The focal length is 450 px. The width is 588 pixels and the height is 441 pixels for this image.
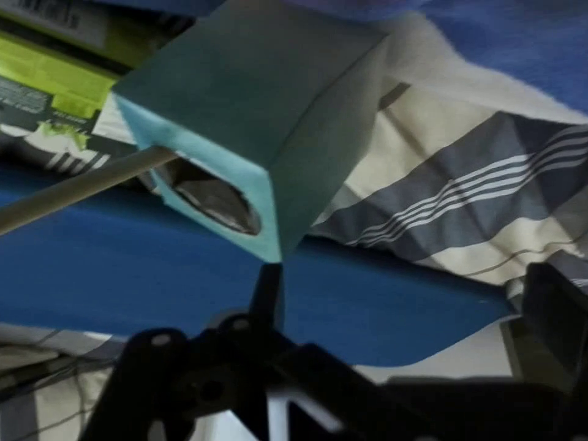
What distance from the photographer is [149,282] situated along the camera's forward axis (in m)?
0.64

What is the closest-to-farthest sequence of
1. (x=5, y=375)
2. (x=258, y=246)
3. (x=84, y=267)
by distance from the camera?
(x=258, y=246) < (x=84, y=267) < (x=5, y=375)

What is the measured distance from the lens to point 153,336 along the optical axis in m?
0.11

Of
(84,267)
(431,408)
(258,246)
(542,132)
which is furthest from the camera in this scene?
(84,267)

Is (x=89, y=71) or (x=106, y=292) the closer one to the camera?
(x=89, y=71)

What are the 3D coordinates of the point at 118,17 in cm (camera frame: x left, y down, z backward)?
(11.6, -13.5, -30.7)

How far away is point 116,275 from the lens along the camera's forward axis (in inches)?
24.41

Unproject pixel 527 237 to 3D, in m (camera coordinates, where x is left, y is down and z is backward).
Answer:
(-0.270, 0.020, -0.505)

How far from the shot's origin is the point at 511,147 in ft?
1.35

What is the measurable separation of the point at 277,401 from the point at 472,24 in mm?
277

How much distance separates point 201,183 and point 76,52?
122 millimetres

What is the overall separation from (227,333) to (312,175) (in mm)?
163

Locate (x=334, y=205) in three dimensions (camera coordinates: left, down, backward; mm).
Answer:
(-47, -17, -510)

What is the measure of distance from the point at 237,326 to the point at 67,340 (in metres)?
0.85

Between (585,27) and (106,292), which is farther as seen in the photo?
(106,292)

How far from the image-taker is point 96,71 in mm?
286

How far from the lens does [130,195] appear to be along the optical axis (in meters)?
0.52

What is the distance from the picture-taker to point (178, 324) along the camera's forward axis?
2.440 ft

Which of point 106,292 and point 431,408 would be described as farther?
point 106,292

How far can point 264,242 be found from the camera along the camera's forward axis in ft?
0.87

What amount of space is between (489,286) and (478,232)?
20.0 centimetres

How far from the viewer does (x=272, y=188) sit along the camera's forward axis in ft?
0.73

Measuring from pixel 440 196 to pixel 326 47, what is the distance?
27.0 cm
